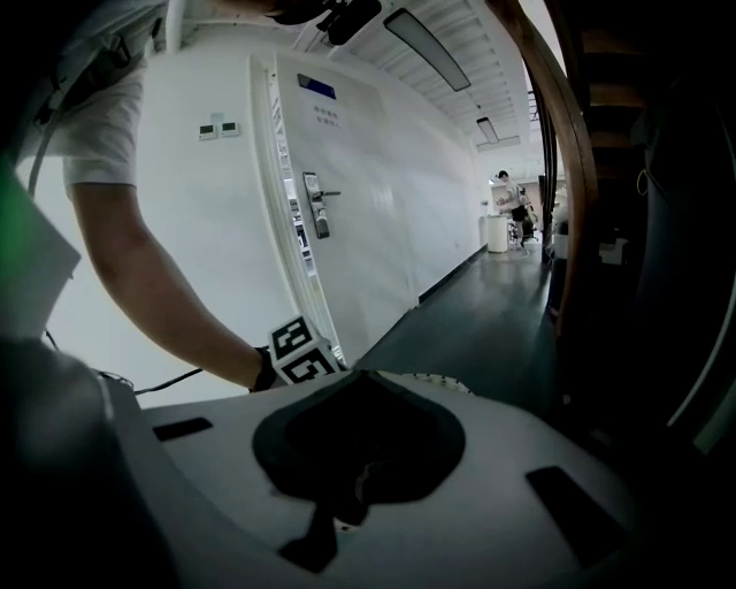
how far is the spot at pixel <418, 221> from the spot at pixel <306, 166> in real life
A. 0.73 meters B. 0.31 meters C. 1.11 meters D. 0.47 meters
C.
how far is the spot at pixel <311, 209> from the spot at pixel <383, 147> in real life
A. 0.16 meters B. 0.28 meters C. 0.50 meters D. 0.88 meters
D.
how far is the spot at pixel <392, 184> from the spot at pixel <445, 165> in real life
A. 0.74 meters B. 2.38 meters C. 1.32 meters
C.
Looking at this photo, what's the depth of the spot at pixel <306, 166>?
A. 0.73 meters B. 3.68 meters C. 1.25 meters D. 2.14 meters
A.
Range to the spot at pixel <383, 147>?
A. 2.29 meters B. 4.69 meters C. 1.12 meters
C.
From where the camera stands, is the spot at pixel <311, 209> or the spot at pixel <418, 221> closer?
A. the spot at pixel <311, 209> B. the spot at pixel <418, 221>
A.
